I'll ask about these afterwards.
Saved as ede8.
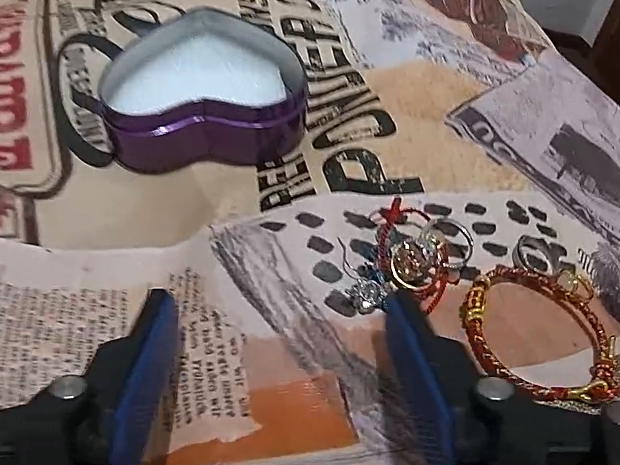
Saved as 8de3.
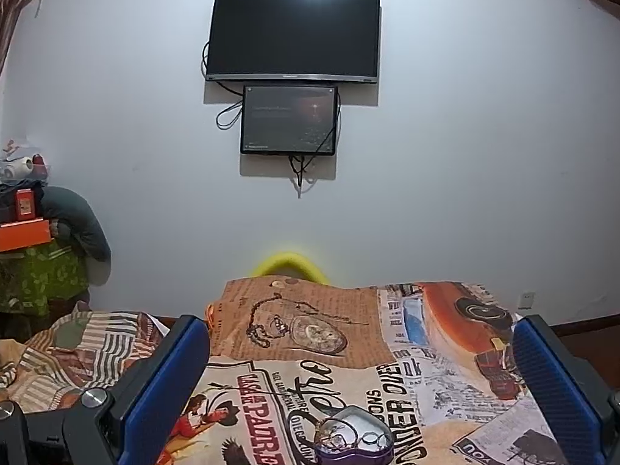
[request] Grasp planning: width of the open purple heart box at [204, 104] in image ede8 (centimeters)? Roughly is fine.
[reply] 10 cm.
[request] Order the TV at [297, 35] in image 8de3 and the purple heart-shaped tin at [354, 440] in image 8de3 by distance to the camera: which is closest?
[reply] The purple heart-shaped tin.
